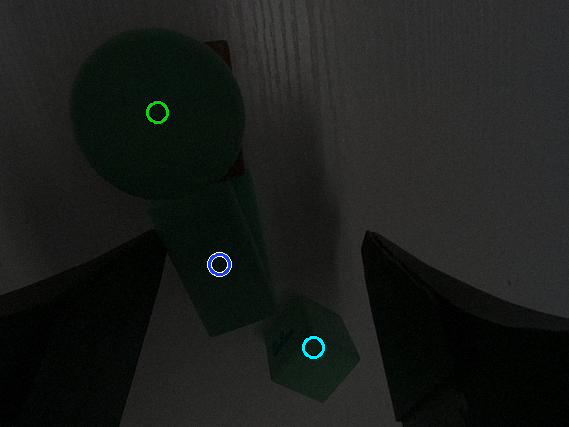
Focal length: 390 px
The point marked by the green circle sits 9.3 cm from the gripper's fingertips.
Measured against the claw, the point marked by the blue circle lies left.
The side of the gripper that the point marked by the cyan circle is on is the right.
